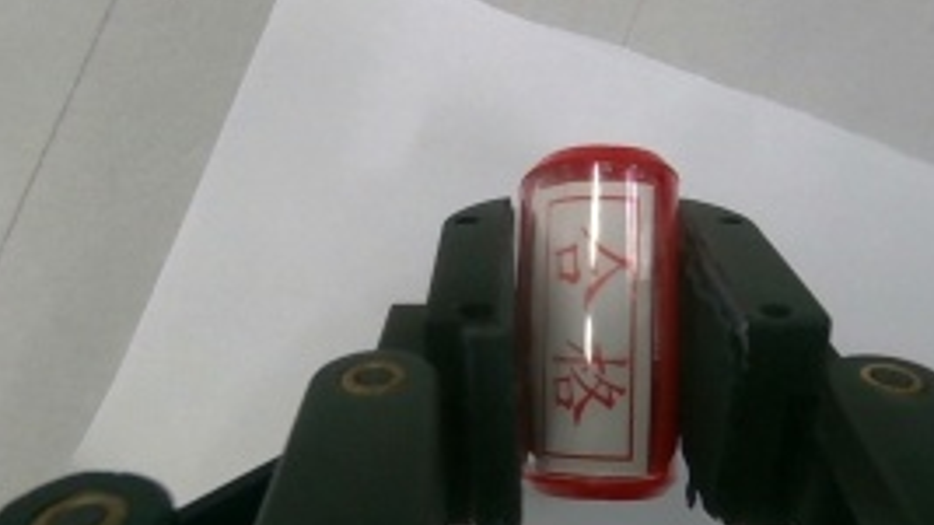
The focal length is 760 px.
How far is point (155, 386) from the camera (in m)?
0.134
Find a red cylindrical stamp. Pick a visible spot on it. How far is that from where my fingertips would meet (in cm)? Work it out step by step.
Where the fingertips would meet: at (572, 307), depth ~ 10.8 cm
Red cylindrical stamp: at (596, 239), depth ~ 10.2 cm
Forward = object depth - fingertip depth = 10.2 - 10.8 = -0.6 cm
Right of the fingertips ~ 0.3 cm
Down from the fingertips ~ -0.9 cm
Straight-line distance = sqrt(forward**2 + right**2 + down**2) = sqrt((-0.6)**2 + 0.3**2 + (-0.9)**2) = 1.1 cm
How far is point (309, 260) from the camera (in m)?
0.135
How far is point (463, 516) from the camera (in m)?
0.092
